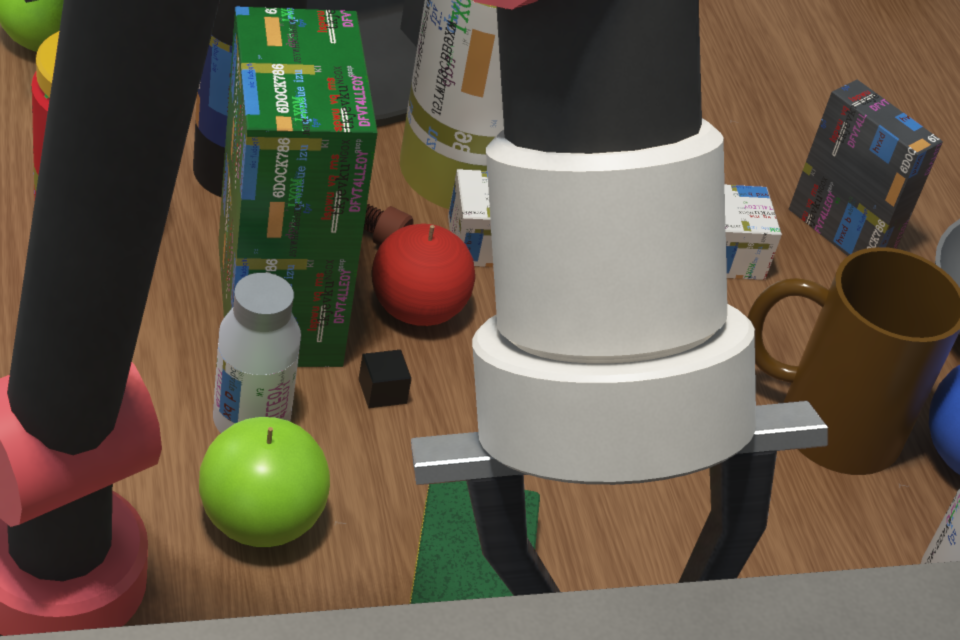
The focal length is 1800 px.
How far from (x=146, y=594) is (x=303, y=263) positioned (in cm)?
19.2

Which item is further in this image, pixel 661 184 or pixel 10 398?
pixel 10 398

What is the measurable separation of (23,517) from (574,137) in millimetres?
440

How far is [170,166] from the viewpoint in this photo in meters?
0.637

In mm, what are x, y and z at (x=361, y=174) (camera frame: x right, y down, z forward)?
(-60, -74, 920)

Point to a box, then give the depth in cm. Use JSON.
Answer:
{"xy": [863, 171], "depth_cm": 112.0}

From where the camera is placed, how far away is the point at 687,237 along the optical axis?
43.1 centimetres

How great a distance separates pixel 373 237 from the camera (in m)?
1.086

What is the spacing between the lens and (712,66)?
4.216 feet

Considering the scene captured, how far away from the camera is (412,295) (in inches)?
40.10

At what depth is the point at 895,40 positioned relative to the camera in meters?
1.345

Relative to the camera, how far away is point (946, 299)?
99.3 cm

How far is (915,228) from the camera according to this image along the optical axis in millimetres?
1191

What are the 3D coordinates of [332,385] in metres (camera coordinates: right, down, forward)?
(-0.083, 0.037, 1.011)

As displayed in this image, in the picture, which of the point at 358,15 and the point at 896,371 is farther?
the point at 358,15

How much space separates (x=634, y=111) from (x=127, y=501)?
0.533 metres

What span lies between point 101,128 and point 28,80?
1.914 ft

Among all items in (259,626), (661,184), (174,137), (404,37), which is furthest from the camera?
(404,37)
